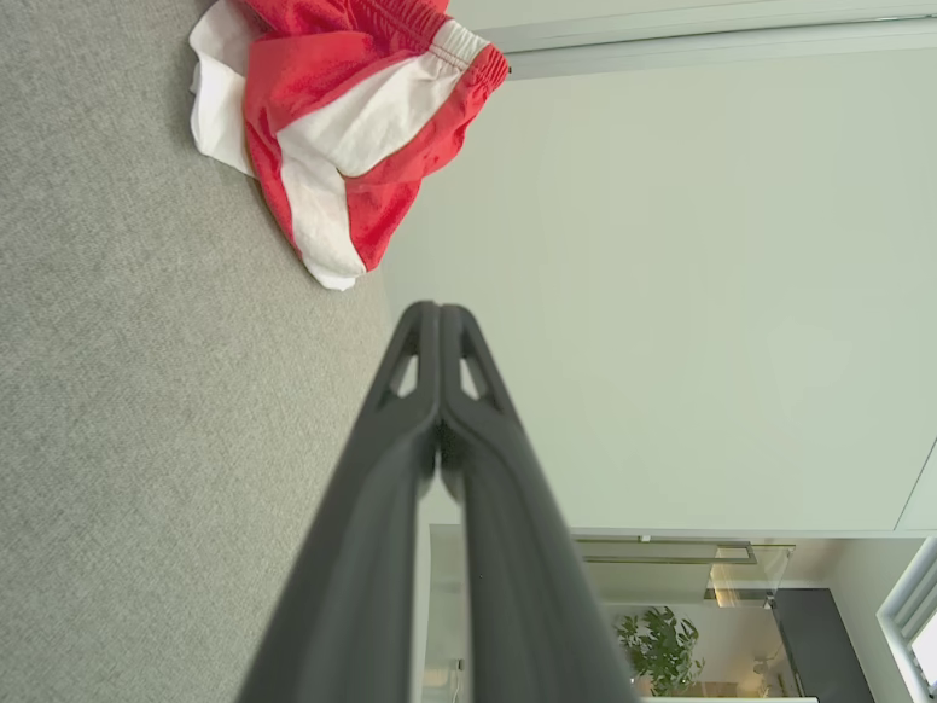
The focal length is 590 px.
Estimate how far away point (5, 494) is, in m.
0.16
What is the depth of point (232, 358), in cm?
26.4
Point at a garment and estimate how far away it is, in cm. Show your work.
Pixel: (360, 77)
Endpoints: (195, 83), (500, 83)
Apparent span = 500 − 195 = 305 px
True span ≈ 13.2 cm
Depth = focal length × true span ÷ apparent span = 590 × 13.2 ÷ 305 = 25.5 cm
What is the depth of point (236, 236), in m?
0.27
